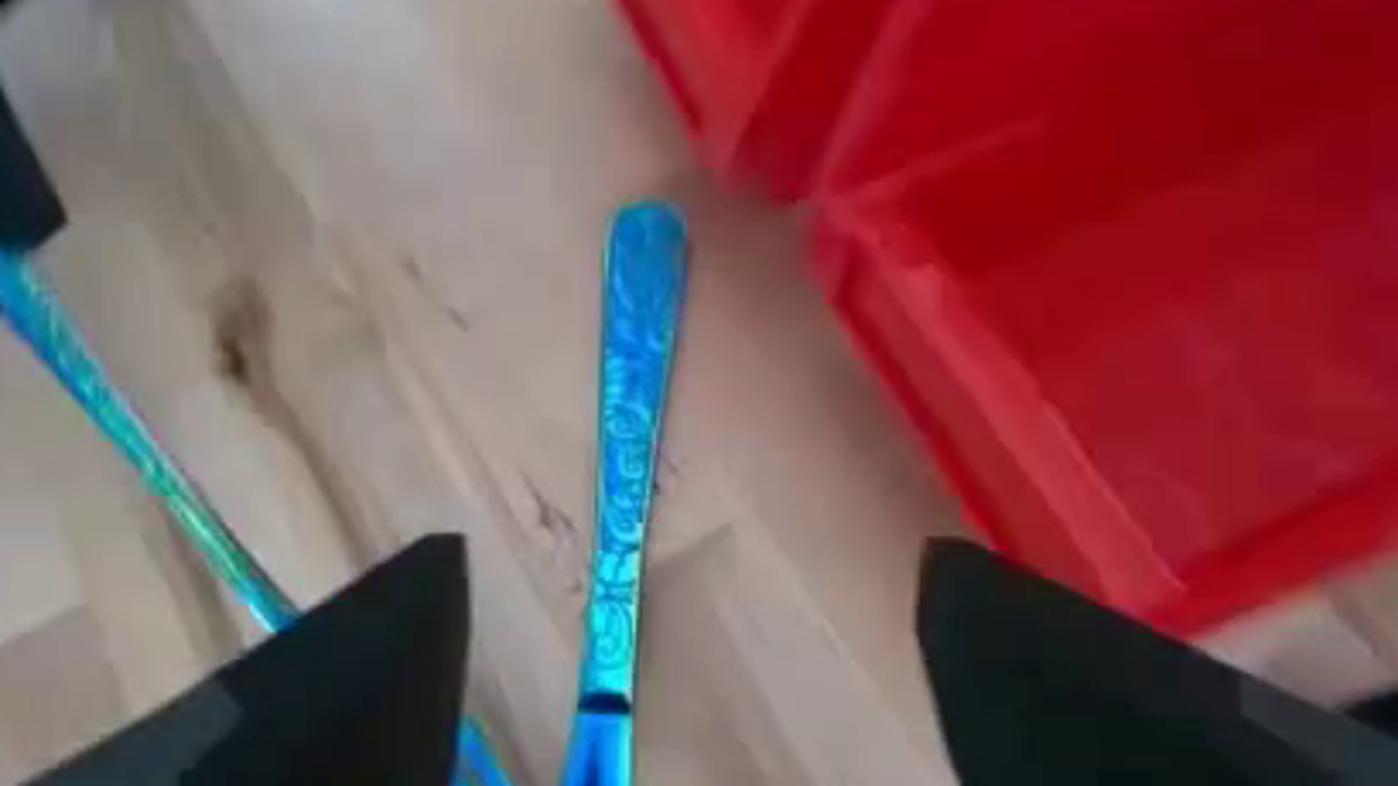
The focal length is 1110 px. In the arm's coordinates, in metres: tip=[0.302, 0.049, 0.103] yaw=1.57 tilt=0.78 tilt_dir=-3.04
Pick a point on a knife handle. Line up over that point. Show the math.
Knife handle: pixel (623, 483)
Spot straight below the gripper: (710, 734)
Gap right in the picture ≈ -0.017 m
Gap up in the picture ≈ 0.053 m
Picture right, in the arm's axes = (cos(yaw), sin(yaw)) = (cos(1.57), sin(1.57)) = (0.001, 1.000)
Picture up, in the arm's axes = (-sin(yaw), cos(yaw)) = (-1.000, 0.001)
Move = gap right × picture right + gap up × picture up = -0.017 × (0.001, 1.000) + 0.053 × (-1.000, 0.001) = (-0.053, -0.017) m
New position = tip + move = (0.302, 0.049) + (-0.053, -0.017) = (0.249, 0.032) m
Distance to move = √((-0.053)² + (-0.017)²) = 0.056 m
Lined up already (within 0.02 m)? 0.056 ≥ 0.02, so no
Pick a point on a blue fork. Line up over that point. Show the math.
Blue fork: pixel (251, 589)
Spot straight below the gripper: (710, 734)
Gap right in the picture ≈ -0.096 m
Gap up in the picture ≈ 0.030 m
Picture right, in the arm's axes = (cos(yaw), sin(yaw)) = (cos(1.57), sin(1.57)) = (0.001, 1.000)
Picture up, in the arm's axes = (-sin(yaw), cos(yaw)) = (-1.000, 0.001)
Move = gap right × picture right + gap up × picture up = -0.096 × (0.001, 1.000) + 0.030 × (-1.000, 0.001) = (-0.030, -0.096) m
New position = tip + move = (0.302, 0.049) + (-0.030, -0.096) = (0.272, -0.047) m
Distance to move = √((-0.030)² + (-0.096)²) = 0.101 m
Lined up already (within 0.02 m)? 0.101 ≥ 0.02, so no
